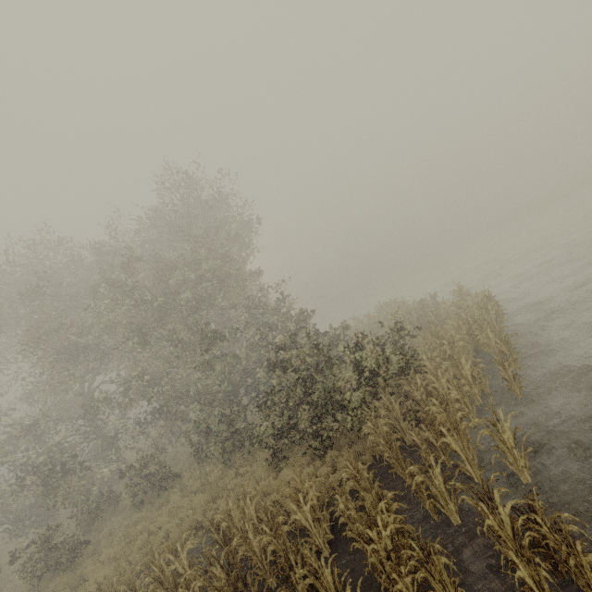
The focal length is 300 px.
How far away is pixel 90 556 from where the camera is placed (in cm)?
1323

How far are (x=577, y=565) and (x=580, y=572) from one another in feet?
1.13

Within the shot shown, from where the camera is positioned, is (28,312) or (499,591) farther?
(28,312)

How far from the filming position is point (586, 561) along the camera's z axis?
159 inches

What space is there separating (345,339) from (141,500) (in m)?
13.5

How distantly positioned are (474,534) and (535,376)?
5.92 meters

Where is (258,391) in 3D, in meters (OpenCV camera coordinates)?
(-2.17, 5.54, 17.12)

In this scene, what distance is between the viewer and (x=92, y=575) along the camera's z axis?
1084 centimetres

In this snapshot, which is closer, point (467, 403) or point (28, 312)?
point (467, 403)

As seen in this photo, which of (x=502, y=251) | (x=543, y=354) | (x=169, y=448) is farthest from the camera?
(x=502, y=251)

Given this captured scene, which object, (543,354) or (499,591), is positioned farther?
(543,354)

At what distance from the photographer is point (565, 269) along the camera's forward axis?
55.9ft

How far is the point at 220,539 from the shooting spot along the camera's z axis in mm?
8445

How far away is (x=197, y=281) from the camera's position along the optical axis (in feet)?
52.6

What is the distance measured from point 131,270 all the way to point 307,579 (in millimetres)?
13826

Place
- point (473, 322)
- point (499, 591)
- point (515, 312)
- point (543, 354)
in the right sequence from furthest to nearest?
point (515, 312) → point (473, 322) → point (543, 354) → point (499, 591)

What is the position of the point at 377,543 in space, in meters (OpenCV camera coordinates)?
(1.52, 4.60, 5.50)

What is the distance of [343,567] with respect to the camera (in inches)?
267

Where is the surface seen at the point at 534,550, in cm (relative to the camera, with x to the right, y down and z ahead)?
(377, 403, 468)

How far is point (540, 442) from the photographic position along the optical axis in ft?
23.7

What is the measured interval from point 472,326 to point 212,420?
12.5m
